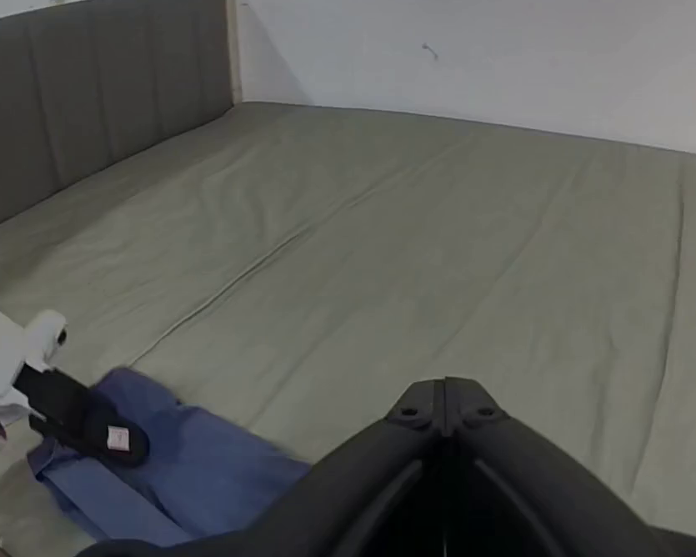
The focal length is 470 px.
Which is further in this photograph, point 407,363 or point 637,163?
point 637,163

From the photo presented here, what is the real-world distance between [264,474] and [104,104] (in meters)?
0.87

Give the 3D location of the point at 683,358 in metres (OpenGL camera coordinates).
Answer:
(0.348, -0.102, -0.417)

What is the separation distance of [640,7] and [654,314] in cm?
76.6

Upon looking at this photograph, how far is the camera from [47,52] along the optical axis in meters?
0.74

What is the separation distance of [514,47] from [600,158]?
342 mm

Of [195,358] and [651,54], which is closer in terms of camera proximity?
[195,358]

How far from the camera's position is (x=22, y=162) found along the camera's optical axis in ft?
2.52

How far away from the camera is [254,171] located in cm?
87.6

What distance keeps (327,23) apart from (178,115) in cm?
45.5

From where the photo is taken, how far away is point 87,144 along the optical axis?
0.90 m

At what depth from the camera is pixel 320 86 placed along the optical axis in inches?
48.72

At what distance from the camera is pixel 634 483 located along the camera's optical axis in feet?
1.06

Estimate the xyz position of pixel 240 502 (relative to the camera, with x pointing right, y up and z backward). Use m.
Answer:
(-0.089, -0.177, -0.350)

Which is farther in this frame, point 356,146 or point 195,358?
point 356,146

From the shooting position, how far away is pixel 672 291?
1.664 feet

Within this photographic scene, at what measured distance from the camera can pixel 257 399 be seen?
44.1 centimetres

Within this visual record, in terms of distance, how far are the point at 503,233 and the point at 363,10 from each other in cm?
76.3

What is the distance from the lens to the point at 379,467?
0.08 m

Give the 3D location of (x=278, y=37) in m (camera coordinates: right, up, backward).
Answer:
(-0.216, 0.657, -1.205)

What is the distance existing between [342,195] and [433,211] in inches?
6.25

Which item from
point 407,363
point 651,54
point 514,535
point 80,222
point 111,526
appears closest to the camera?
point 514,535

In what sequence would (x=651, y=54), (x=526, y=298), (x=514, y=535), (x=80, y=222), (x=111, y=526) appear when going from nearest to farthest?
(x=514, y=535)
(x=111, y=526)
(x=526, y=298)
(x=80, y=222)
(x=651, y=54)
